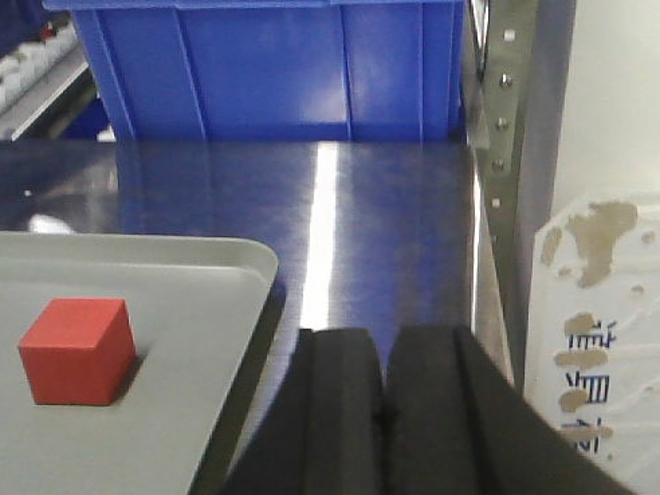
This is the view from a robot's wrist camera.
How wide do my fingers need to spread to hold the red block? Reply in plain English.
Answer: In reality, the red block is 5.3 cm wide.
Calculate the distance from the grey tray @ (39, 470) to the red block @ (78, 352). Reply in plain English.
Answer: The estimated distance from the red block @ (78, 352) to the grey tray @ (39, 470) is 5.0 cm.
please estimate depth for the red block
Reply in plain English.
Answer: By my estimate, the red block is 30.4 cm from the camera.
